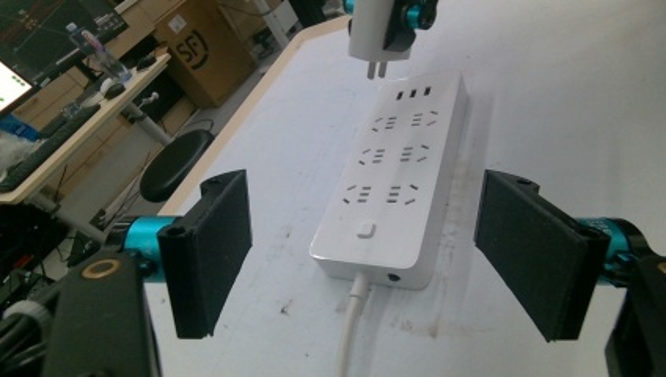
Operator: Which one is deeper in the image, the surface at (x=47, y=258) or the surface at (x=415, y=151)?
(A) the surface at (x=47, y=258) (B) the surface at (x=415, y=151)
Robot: A
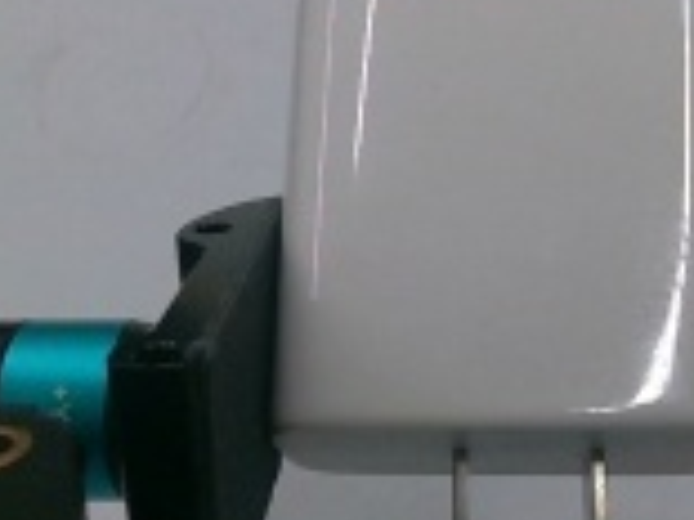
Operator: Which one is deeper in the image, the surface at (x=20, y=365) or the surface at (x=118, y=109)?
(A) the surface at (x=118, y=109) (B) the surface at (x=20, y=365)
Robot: A
